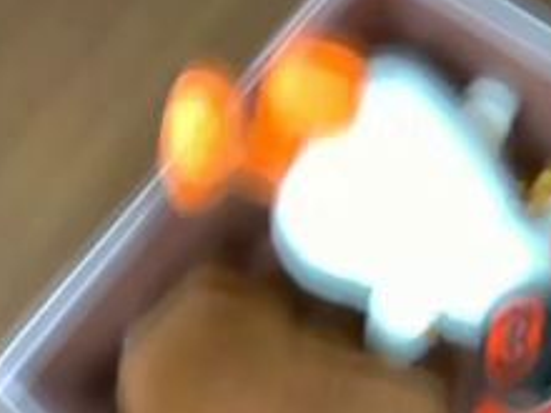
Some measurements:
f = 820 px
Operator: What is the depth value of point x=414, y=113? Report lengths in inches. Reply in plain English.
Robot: In this image, the depth of point x=414, y=113 is roughly 10.4 inches.
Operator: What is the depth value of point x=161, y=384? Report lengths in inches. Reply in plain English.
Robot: In this image, the depth of point x=161, y=384 is roughly 9.7 inches.
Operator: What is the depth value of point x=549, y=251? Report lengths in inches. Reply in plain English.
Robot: In this image, the depth of point x=549, y=251 is roughly 10.3 inches.
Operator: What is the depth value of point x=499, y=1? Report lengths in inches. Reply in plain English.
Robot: In this image, the depth of point x=499, y=1 is roughly 9.7 inches.
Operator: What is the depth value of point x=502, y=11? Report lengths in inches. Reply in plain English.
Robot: In this image, the depth of point x=502, y=11 is roughly 9.6 inches.
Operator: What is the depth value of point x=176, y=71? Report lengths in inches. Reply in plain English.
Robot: In this image, the depth of point x=176, y=71 is roughly 14.9 inches.
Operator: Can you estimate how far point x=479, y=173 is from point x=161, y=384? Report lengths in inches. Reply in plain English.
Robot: The vector from point x=161, y=384 to point x=479, y=173 has a length of 4.8 inches.
